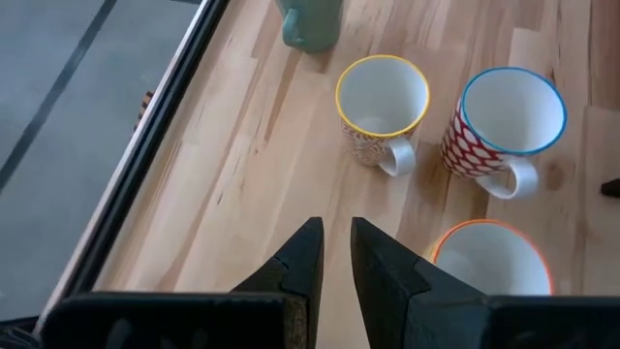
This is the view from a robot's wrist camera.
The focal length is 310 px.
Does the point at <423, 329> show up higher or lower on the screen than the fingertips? lower
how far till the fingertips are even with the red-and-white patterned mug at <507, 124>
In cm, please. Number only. 21.3
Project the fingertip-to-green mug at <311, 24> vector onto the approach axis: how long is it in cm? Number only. 31.8
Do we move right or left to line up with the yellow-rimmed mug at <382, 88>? right
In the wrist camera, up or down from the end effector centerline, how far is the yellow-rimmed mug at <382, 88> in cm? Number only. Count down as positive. -3.1
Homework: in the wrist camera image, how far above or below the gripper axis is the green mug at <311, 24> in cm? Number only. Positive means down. -10.0
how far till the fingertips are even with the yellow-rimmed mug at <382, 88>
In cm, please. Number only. 24.6
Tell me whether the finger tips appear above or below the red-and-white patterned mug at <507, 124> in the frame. below
